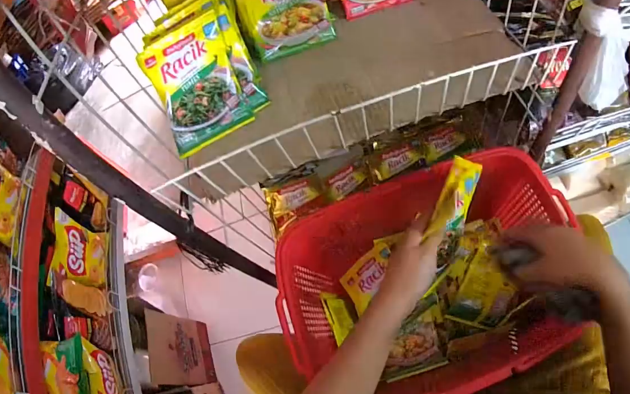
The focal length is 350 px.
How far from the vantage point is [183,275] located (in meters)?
1.29

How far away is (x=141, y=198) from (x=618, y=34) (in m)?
0.50

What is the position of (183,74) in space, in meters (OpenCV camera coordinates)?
(-0.155, -0.134, 0.357)

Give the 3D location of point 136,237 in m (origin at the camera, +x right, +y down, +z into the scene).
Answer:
(-0.877, 0.178, 1.515)

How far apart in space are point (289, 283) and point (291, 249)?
0.155 ft

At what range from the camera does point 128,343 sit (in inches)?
29.76

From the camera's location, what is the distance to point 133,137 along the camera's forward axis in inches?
74.67

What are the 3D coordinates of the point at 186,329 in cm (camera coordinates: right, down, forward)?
(-44.1, 41.3, 102.6)

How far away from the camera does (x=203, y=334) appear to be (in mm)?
1102

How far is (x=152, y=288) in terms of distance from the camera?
1130 millimetres

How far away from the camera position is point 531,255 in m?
0.33

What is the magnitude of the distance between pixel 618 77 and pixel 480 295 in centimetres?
39.1

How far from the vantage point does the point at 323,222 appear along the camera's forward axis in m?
0.50

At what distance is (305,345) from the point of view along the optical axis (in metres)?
0.45

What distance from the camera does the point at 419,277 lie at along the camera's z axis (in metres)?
0.34
